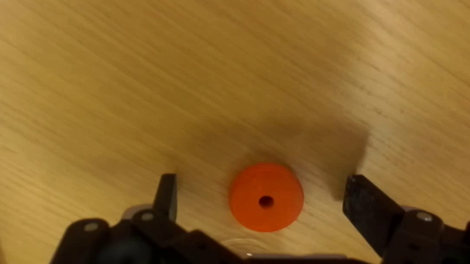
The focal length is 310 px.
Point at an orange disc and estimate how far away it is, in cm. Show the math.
Pixel: (266, 195)
Edge pixels: (229, 197), (303, 197)
Size in pixels = 303 - 229 = 74 px
Actual size ~ 3.6 cm
Distance from the camera = focal length * actual size / size in pixels = 310 * 3.6 / 74 = 15.1 cm
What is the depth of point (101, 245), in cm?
10.1
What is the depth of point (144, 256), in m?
0.115
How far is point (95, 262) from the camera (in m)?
0.096
